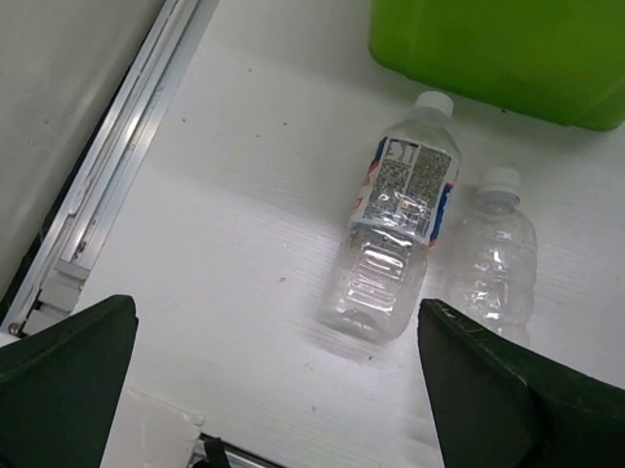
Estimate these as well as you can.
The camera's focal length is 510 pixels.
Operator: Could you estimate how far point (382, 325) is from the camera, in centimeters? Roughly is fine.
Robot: 35 centimeters.
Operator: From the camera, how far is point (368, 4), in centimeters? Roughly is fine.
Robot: 48 centimeters.
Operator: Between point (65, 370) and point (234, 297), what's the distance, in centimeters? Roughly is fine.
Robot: 31 centimeters.
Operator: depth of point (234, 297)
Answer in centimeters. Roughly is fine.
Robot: 41 centimeters.
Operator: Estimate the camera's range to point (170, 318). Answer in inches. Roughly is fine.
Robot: 16 inches.
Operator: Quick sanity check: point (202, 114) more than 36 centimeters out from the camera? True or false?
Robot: True.
